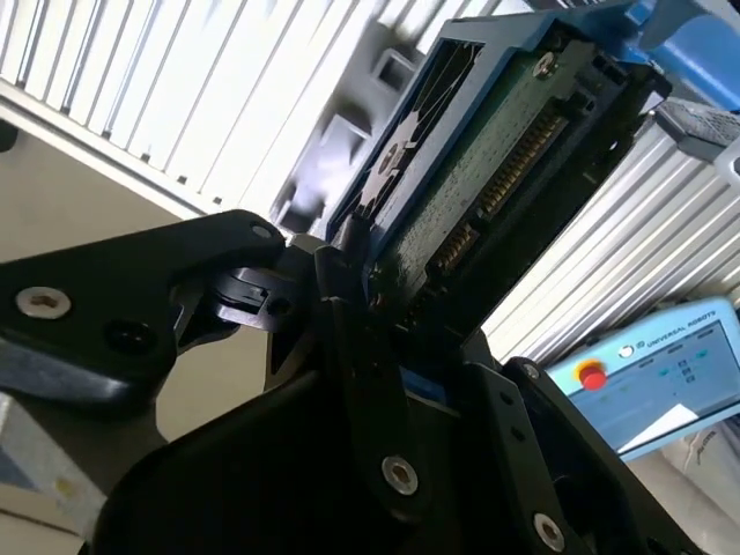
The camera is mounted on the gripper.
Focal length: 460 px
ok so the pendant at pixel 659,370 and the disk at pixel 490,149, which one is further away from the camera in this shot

The pendant, by depth.

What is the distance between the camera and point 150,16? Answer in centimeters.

It's 39.9 centimeters away.

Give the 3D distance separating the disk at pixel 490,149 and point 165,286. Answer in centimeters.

The distance is about 7.5 centimeters.

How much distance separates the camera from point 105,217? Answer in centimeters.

Its depth is about 136.5 centimeters.

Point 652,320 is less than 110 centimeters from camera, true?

yes

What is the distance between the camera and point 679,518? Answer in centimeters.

Maybe 85.9 centimeters.

